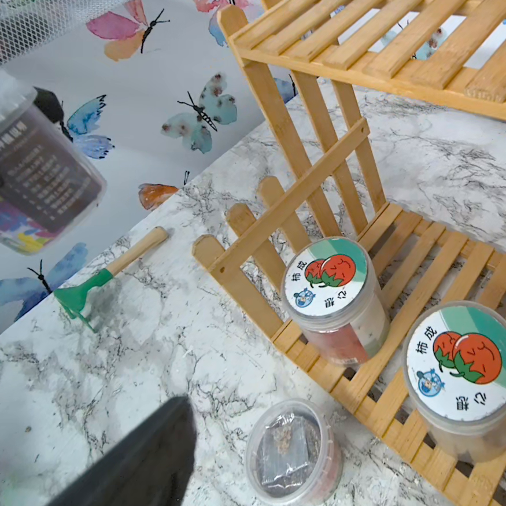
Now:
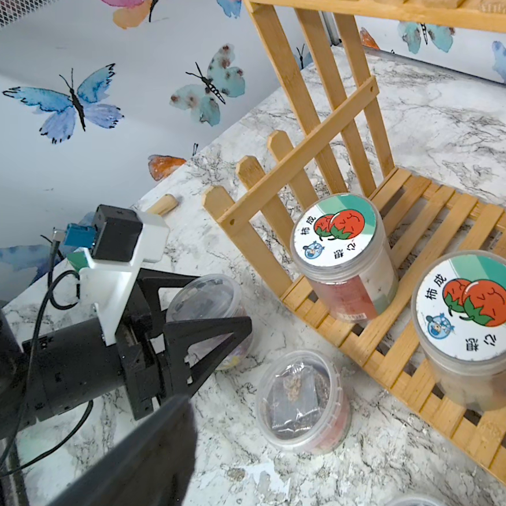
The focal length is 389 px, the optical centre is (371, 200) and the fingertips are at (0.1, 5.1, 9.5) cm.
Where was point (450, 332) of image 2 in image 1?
[440, 390]
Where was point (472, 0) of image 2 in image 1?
[457, 81]
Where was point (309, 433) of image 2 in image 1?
[299, 490]
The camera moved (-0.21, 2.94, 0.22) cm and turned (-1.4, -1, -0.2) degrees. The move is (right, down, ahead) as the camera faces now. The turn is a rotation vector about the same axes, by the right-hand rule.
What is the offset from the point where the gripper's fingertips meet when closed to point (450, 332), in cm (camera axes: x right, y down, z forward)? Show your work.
Same point in image 1: (440, 390)
Lens distortion: small, but non-square pixels can throw off triangulation
Depth by eye ≈ 25.9 cm
Right of the camera ≈ 5.2 cm
Down from the camera ≈ 8.2 cm
From the fingertips = (right, down, depth) - fingertips = (5.2, 8.2, 25.9) - (0.1, 5.1, 9.5) = (5.1, 3.1, 16.4) cm
Would closing now pinch that exact spot? no
